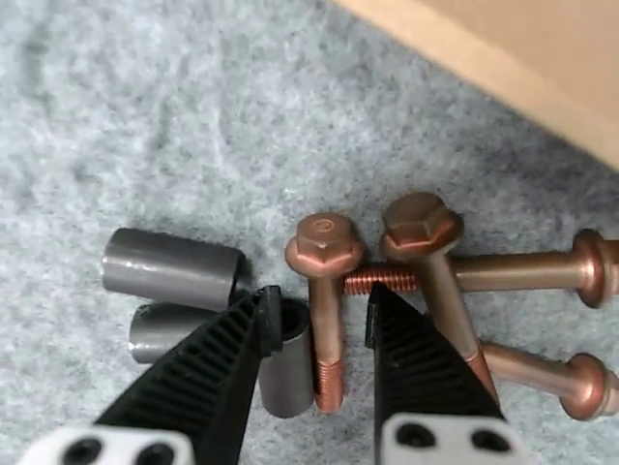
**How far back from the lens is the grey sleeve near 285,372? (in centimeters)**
13.2 centimeters from the camera.

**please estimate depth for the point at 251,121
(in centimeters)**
About 10.1 centimeters from the camera.

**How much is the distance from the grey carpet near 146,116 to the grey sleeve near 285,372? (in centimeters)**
~8.2 centimeters

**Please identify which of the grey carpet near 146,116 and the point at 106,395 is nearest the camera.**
That would be the grey carpet near 146,116.

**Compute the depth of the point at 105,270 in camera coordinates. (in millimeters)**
About 120 millimeters from the camera.

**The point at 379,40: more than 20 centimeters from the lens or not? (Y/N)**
N

